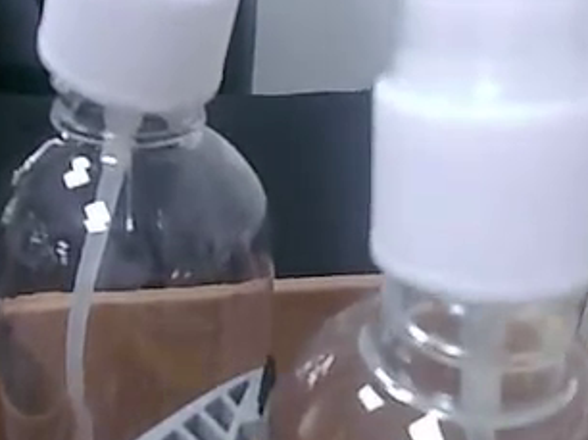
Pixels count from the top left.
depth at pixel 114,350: 5 in
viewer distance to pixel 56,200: 4 in
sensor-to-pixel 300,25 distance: 76 in
